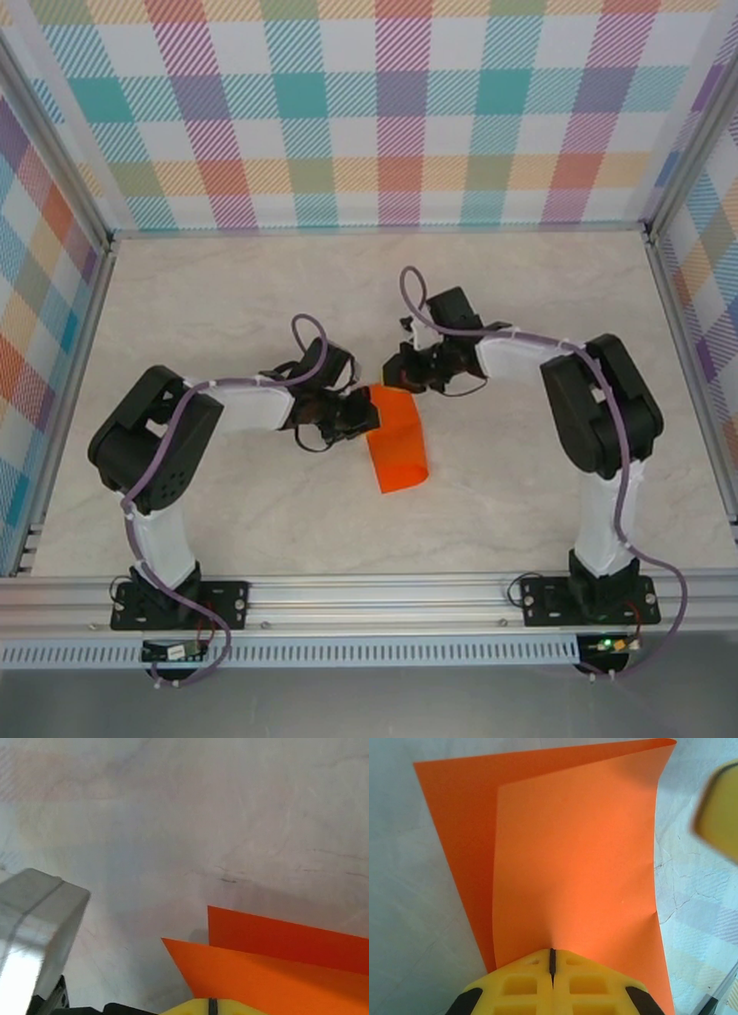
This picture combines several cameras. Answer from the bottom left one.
how far between the point at (x=145, y=987) and the paper seen at (x=353, y=1011) about 5 inches
how far between the point at (x=166, y=827) and the point at (x=3, y=1007) about 4 inches
how far between the point at (x=314, y=831) and the point at (x=239, y=969) about 3 inches
how far between the point at (x=187, y=741) and the point at (x=309, y=1006) about 5 inches
From the camera, how far is the paper seen at (x=353, y=1011)? about 4 inches
Along the viewing direction, how far away is the point at (x=166, y=827)? about 7 inches
How far is the point at (x=145, y=987) from me, looking through this camera? about 8 inches
